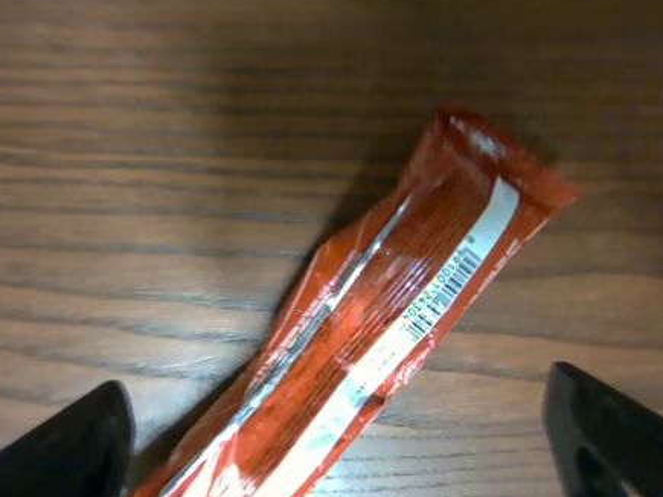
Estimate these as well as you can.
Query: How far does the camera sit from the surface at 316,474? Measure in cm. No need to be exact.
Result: 15 centimeters
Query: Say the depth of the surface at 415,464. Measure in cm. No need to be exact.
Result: 17 centimeters
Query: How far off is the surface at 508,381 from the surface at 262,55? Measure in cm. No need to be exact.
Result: 14 centimeters
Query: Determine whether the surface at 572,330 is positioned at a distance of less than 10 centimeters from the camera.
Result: no
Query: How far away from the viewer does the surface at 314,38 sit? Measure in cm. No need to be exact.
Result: 16 centimeters
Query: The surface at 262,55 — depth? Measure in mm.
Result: 156 millimeters
